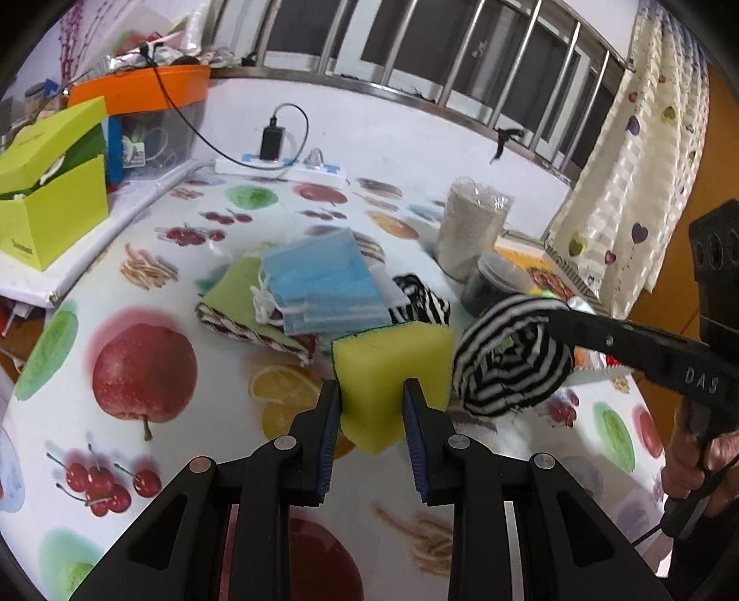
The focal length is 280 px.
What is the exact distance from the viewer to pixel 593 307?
39.9cm

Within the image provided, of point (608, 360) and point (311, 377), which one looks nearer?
point (311, 377)

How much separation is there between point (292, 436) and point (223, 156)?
1.835 ft

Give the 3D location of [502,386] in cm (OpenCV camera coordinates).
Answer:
(8.9, 4.8, 17.0)

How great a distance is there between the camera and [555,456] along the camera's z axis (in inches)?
7.51

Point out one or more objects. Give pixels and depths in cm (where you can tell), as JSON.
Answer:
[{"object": "wrapped jar", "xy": [470, 230], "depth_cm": 31.2}, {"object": "black-and-white striped sock", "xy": [513, 356]}, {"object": "power strip", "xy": [287, 167], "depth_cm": 46.2}, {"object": "fruit-print tablecloth", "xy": [138, 370], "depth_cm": 14.5}, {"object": "lime-green box", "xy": [50, 203]}, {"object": "green cloth", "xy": [235, 287], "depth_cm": 20.6}]

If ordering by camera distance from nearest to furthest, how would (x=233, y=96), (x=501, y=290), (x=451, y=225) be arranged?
(x=501, y=290), (x=451, y=225), (x=233, y=96)

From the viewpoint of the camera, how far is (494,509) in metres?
0.049

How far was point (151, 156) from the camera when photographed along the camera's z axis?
35.4 cm

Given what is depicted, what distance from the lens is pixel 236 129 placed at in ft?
1.589

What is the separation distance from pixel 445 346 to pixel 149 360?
7.55 inches

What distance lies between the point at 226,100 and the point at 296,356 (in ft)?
1.988

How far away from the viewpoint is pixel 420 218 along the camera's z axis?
489mm

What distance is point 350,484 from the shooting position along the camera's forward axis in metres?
0.146

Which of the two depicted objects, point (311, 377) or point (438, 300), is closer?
point (311, 377)

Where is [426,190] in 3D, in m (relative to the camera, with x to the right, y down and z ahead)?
(0.142, -0.303, 0.641)

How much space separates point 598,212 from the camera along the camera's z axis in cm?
57.6

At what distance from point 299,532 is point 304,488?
90mm
